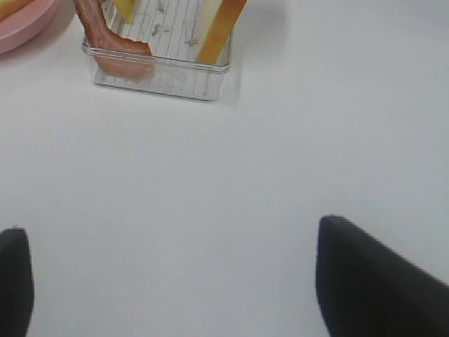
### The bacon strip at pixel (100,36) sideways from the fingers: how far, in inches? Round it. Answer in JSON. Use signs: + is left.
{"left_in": 2}

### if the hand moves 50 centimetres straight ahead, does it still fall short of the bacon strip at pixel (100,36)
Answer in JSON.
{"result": false}

